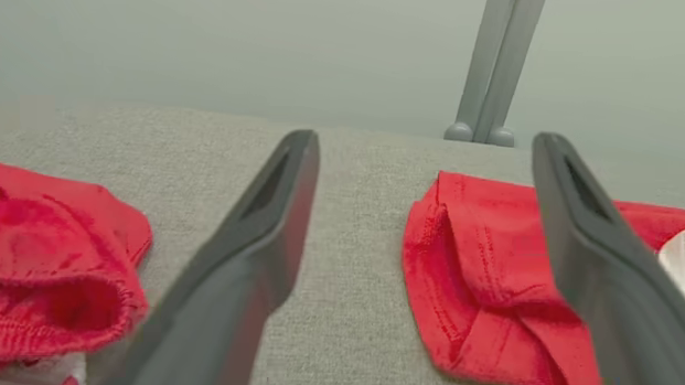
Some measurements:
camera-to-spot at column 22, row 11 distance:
0.67 m
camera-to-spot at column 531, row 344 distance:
0.26 m
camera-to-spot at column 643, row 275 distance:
0.07 m
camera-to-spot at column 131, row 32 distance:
0.69 m
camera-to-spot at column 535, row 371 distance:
0.25 m
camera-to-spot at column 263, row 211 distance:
0.09 m
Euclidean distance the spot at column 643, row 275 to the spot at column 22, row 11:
0.78 m
